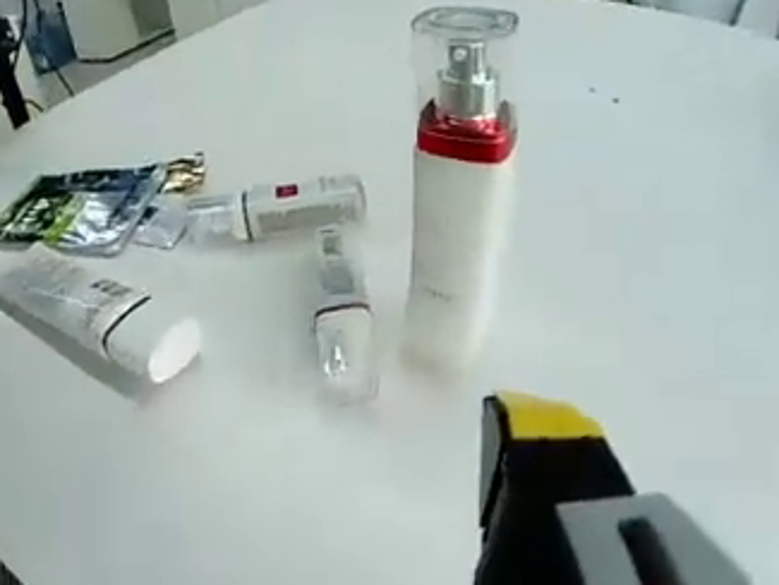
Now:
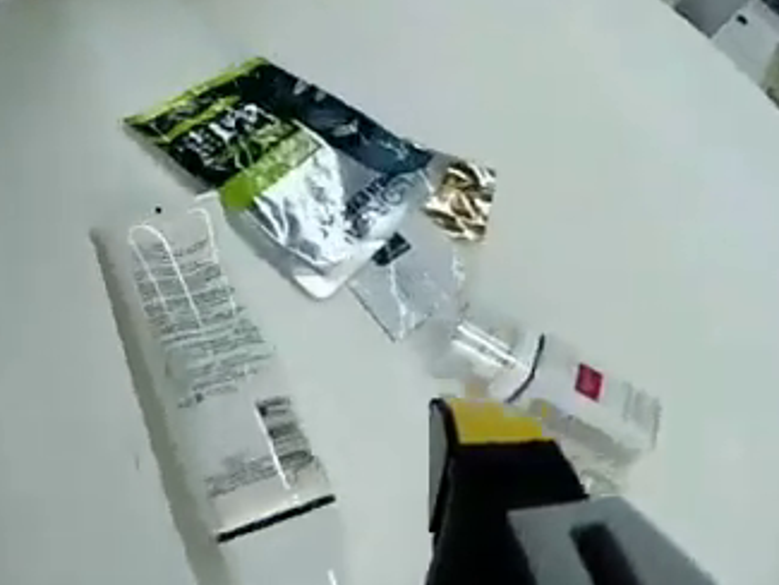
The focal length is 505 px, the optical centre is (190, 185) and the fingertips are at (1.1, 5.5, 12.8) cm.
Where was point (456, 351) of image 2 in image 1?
[199, 227]
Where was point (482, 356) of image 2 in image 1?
[213, 218]
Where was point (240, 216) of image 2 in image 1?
[57, 246]
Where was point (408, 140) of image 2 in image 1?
[139, 166]
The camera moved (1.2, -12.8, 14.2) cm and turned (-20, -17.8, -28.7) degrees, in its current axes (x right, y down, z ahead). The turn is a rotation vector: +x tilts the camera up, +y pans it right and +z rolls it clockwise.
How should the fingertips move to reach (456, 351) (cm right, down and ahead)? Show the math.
In image 1: (199, 227)
Lens distortion: too large to triangulate
Depth ≈ 18.1 cm
Right of the camera ≈ 11.1 cm
Down from the camera ≈ 6.9 cm
Offset = (right, down, depth) − fingertips = (11.1, 6.9, 18.1) − (1.1, 5.5, 12.8) = (10.0, 1.4, 5.3) cm
Between the fingers? no
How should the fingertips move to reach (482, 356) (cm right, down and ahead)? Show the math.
In image 1: (213, 218)
Lens distortion: too large to triangulate
Depth ≈ 17.2 cm
Right of the camera ≈ 11.9 cm
Down from the camera ≈ 6.9 cm
Offset = (right, down, depth) − fingertips = (11.9, 6.9, 17.2) − (1.1, 5.5, 12.8) = (10.8, 1.4, 4.4) cm
Between the fingers? no
